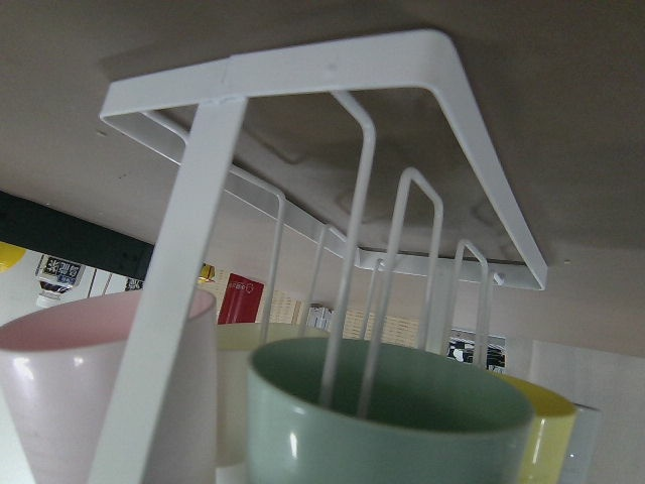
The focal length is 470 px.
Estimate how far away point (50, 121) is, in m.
0.22
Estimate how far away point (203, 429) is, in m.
0.16
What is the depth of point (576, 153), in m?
0.14
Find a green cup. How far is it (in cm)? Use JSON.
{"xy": [446, 422], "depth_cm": 16.3}
